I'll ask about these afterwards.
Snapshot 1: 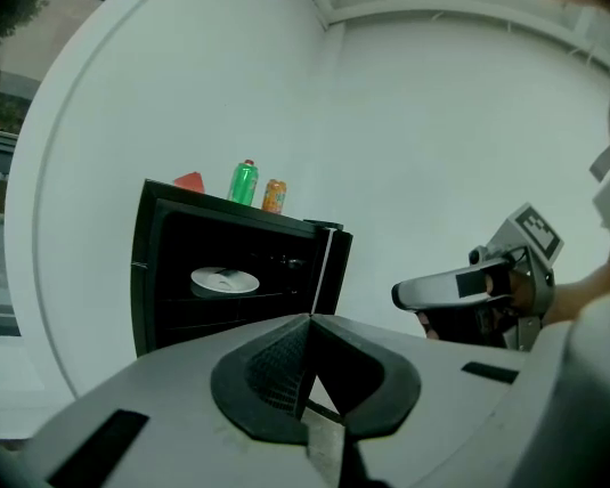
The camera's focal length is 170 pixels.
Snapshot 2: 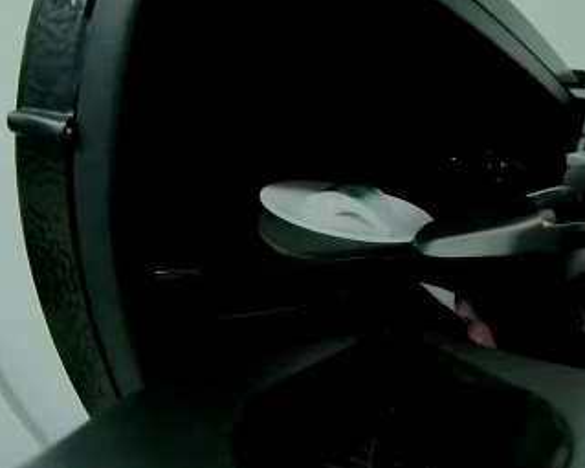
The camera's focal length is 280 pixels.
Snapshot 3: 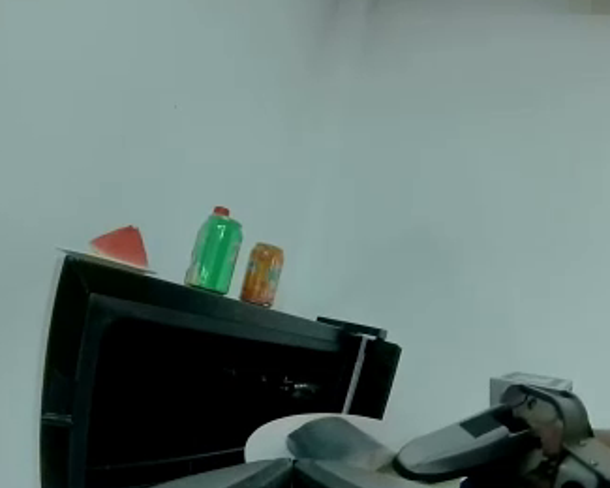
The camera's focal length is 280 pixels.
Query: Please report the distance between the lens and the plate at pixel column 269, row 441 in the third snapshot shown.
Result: Around 17.6cm
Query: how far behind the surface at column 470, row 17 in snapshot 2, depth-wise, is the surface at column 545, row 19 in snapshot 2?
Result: Around 23.0cm
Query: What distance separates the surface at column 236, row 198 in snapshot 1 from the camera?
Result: Around 39.8cm
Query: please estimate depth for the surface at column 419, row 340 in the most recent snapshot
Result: Around 66.6cm
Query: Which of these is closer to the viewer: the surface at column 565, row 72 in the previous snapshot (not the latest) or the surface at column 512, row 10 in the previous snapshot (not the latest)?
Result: The surface at column 512, row 10 in the previous snapshot (not the latest)
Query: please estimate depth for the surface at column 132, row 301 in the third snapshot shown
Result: Around 17.5cm
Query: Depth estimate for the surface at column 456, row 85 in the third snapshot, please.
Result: Around 89.1cm
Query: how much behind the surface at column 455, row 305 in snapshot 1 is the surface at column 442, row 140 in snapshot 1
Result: Around 44.8cm
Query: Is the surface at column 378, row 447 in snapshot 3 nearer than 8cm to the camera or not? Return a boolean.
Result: False
